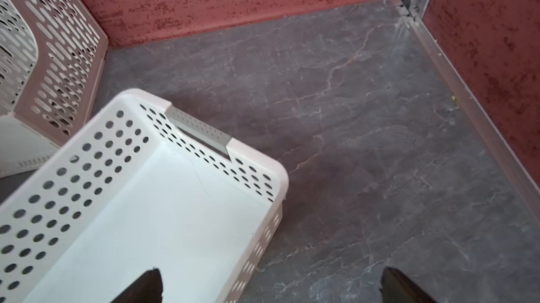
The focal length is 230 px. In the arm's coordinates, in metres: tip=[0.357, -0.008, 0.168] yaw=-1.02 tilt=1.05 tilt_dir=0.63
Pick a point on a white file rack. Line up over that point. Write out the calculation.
White file rack: at (46, 37)
Where the gripper would land: (291, 301)
Offset right in the picture: about -0.308 m
Offset up in the picture: about 0.281 m
Picture right, in the arm's axes = (cos(yaw), sin(yaw)) = (cos(-1.02), sin(-1.02)) = (0.523, -0.852)
Picture up, in the arm's axes = (-sin(yaw), cos(yaw)) = (0.852, 0.523)
Move = offset right * picture right + offset up * picture up = -0.308 * (0.523, -0.852) + 0.281 * (0.852, 0.523) = (0.078, 0.409) m
New position = tip + move = (0.357, -0.008) + (0.078, 0.409) = (0.435, 0.401) m
Length of the move = sqrt(0.078^2 + 0.409^2) = 0.416 m
Already lined up (within 0.02 m)? 0.416 >= 0.02, so no
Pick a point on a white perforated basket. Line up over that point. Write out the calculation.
White perforated basket: at (277, 177)
Where the gripper would land: (291, 301)
Offset right in the picture: about -0.001 m
Offset up in the picture: about 0.073 m
Picture right, in the arm's axes = (cos(yaw), sin(yaw)) = (cos(-1.02), sin(-1.02)) = (0.523, -0.852)
Picture up, in the arm's axes = (-sin(yaw), cos(yaw)) = (0.852, 0.523)
Move = offset right * picture right + offset up * picture up = -0.001 * (0.523, -0.852) + 0.073 * (0.852, 0.523) = (0.062, 0.039) m
New position = tip + move = (0.357, -0.008) + (0.062, 0.039) = (0.419, 0.031) m
Length of the move = sqrt(0.062^2 + 0.039^2) = 0.073 m
Already lined up (within 0.02 m)? 0.073 >= 0.02, so no
